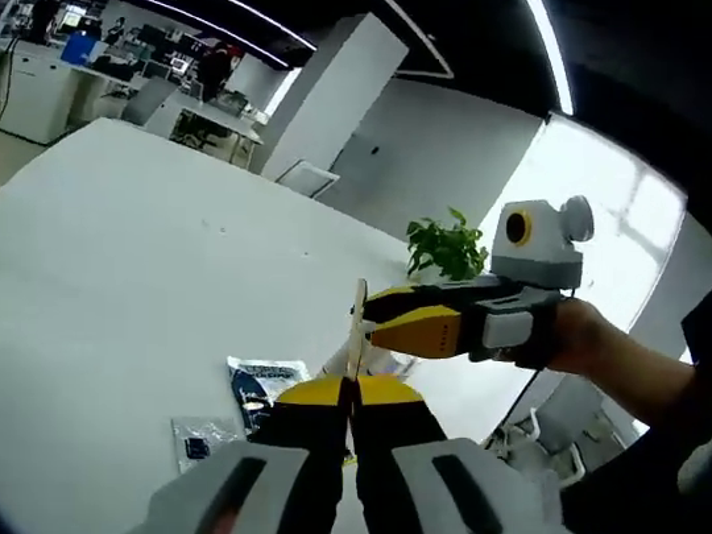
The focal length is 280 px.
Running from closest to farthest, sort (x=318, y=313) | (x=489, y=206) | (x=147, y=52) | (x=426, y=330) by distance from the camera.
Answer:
(x=426, y=330) < (x=318, y=313) < (x=489, y=206) < (x=147, y=52)

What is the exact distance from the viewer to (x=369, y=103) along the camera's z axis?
9.213ft

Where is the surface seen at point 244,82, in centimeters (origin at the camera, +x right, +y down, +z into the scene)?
(-238.0, -398.0, 472.4)

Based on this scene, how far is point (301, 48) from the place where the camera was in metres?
4.515

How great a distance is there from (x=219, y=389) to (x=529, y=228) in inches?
13.17

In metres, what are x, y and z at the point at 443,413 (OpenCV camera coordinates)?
(0.172, 0.285, 0.470)

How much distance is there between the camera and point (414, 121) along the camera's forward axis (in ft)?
10.419

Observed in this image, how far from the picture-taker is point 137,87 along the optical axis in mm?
1315

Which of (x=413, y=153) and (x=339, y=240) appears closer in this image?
(x=339, y=240)

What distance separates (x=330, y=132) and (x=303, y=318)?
2832 millimetres

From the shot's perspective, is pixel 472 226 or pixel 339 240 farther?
pixel 472 226

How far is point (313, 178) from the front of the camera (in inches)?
54.73

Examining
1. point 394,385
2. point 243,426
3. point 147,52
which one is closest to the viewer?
point 394,385

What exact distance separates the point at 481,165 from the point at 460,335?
9.561 feet

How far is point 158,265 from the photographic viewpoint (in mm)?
342

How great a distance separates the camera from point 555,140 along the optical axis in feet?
6.689

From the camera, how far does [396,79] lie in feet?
11.512

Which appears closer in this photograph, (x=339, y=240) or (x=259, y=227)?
(x=259, y=227)

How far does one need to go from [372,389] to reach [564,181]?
2.842 meters

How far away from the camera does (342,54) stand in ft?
7.438

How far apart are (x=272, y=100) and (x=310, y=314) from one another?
6.265m

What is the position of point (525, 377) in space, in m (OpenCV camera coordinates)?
(0.735, 0.487, 0.977)

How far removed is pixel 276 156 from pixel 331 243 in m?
2.179
